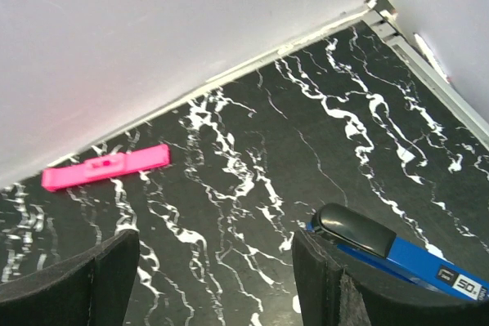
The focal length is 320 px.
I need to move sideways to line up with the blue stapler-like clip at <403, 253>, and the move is 14.6 cm to the right.
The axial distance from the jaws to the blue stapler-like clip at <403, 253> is 4.5 cm.
